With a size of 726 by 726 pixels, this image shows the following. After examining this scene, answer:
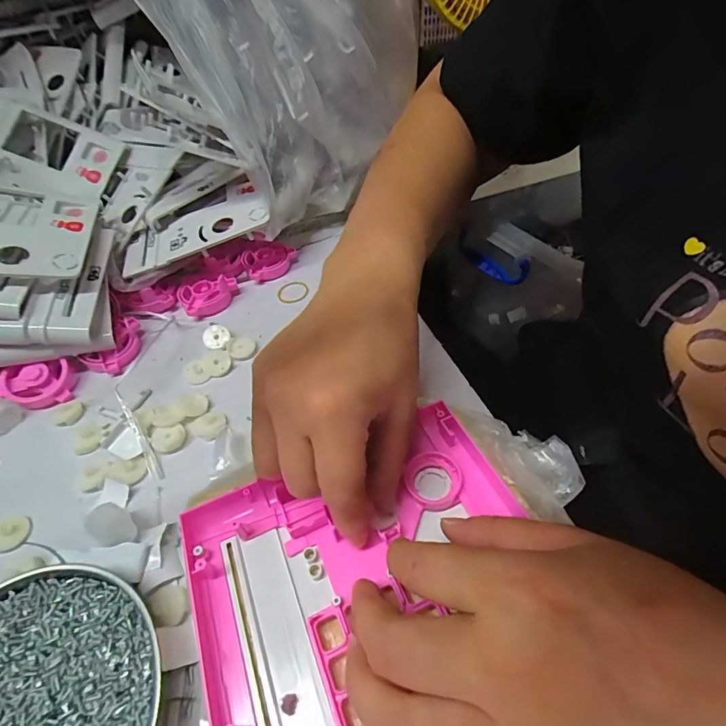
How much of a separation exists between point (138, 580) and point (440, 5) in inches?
26.42

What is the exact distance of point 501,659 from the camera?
0.436 ft

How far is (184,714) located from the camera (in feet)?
0.661

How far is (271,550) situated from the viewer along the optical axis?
22.3 cm

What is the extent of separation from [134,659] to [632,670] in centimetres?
21.6

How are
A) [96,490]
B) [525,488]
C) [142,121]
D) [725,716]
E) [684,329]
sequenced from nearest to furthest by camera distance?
[725,716] < [684,329] < [525,488] < [96,490] < [142,121]

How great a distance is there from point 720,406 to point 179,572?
285 millimetres

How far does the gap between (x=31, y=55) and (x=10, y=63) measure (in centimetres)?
3.2

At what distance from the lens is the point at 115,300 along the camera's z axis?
0.391 metres

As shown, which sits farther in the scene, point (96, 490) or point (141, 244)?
point (141, 244)

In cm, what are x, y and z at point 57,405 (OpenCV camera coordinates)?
(-24.2, 3.4, 33.2)

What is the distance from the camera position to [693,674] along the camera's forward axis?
126 mm

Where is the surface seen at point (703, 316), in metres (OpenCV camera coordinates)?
(0.142, -0.019, 0.174)

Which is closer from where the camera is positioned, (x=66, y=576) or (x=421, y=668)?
(x=421, y=668)

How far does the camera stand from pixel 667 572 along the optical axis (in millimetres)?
153

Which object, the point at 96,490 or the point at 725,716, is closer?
the point at 725,716

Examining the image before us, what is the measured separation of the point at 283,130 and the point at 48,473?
33.8 cm

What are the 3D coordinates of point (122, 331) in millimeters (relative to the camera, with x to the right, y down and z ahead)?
(-212, -28, 370)

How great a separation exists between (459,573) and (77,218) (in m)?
0.411

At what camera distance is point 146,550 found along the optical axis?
0.244 meters

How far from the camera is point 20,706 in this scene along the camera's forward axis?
199mm

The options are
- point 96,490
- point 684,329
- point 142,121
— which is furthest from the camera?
point 142,121

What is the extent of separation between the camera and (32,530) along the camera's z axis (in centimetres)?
26.9
